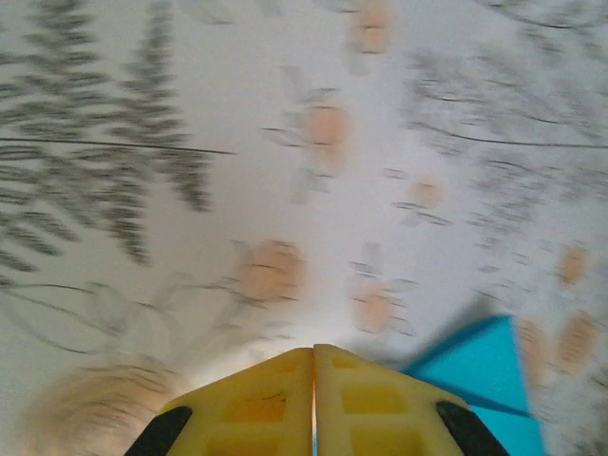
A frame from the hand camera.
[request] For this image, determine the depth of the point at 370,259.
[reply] It's about 12 cm away.
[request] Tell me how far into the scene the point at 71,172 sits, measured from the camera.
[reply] Depth: 8 cm.
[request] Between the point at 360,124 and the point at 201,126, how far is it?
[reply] Best guess: 5 cm.
